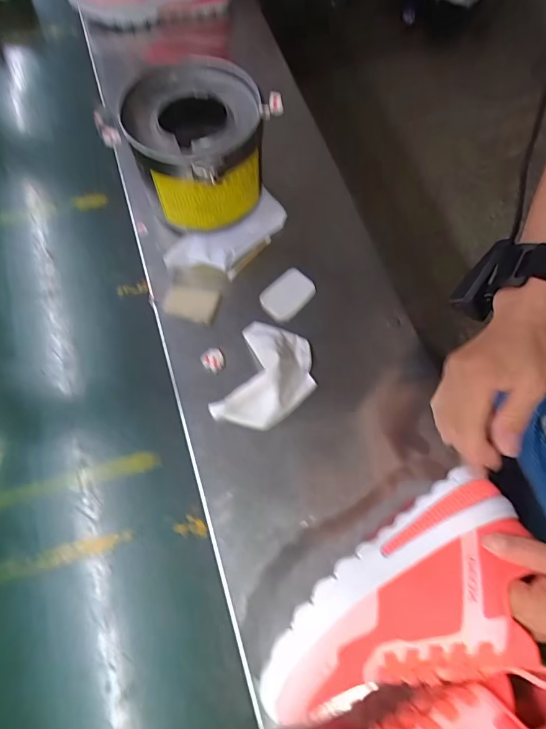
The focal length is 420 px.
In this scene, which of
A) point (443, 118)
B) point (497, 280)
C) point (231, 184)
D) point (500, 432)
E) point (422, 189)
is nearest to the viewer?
point (500, 432)

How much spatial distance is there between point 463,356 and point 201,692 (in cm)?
36.2

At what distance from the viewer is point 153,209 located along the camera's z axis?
0.50 metres

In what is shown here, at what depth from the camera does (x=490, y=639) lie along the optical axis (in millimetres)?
278

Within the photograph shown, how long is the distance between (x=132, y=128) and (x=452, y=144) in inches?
52.54

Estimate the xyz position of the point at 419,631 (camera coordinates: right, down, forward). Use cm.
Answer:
(9.8, 18.0, 28.6)

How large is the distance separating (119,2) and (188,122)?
308 millimetres

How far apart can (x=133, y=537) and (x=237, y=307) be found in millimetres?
260

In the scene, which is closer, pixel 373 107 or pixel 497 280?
pixel 497 280

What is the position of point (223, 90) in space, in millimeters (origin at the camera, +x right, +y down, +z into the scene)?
(-53, -294, 456)

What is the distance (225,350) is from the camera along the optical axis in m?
0.46

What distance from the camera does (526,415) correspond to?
0.976 ft

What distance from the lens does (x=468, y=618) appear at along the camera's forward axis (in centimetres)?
28.4

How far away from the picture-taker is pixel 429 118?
50.63 inches

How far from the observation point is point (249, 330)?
45.9 cm

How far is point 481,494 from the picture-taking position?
1.098ft

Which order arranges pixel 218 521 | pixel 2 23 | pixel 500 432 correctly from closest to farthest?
pixel 500 432, pixel 218 521, pixel 2 23

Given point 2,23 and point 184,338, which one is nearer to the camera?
point 184,338

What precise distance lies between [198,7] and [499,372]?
0.69 m

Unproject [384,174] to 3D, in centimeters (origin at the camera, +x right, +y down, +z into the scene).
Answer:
(36.5, -62.4, 139.3)

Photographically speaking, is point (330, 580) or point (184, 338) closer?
point (330, 580)

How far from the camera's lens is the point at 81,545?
1.331ft

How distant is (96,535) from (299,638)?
23.0 cm
